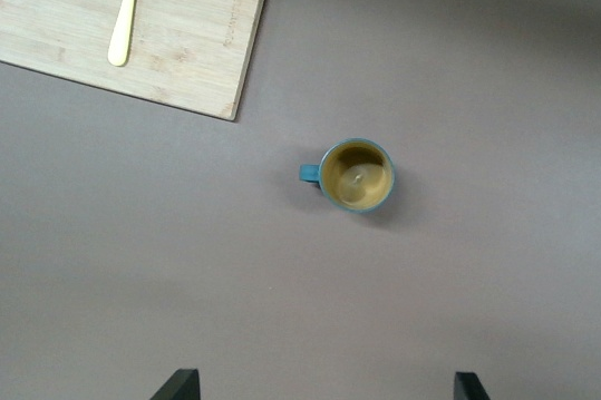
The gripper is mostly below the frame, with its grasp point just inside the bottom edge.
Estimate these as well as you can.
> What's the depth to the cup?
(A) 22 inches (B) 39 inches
(A) 22 inches
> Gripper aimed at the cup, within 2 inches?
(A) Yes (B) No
(B) No
